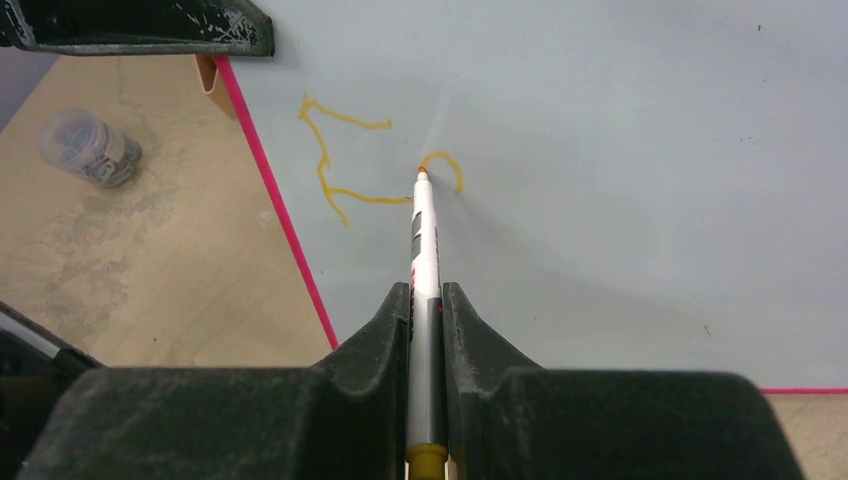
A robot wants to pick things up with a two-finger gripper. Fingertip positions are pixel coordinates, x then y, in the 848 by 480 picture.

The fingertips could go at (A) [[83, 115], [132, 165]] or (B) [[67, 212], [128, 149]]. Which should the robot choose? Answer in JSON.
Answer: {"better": "A", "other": "finger_hits_object"}

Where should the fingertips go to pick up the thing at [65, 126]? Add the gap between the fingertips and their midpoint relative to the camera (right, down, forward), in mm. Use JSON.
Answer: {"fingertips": [[68, 186], [119, 118]], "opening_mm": 81, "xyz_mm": [-328, -93, 417]}

